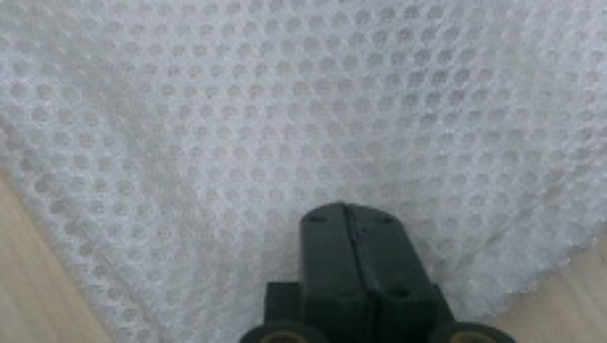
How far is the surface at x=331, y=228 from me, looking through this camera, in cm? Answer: 8.9 cm.
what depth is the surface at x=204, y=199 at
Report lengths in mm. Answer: 102 mm.
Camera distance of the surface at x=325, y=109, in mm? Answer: 104 mm.
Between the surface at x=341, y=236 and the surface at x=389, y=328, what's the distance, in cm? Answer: 2.2 cm.
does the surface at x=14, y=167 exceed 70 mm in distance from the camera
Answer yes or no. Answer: Yes.
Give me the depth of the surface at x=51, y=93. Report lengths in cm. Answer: 10.3 cm.
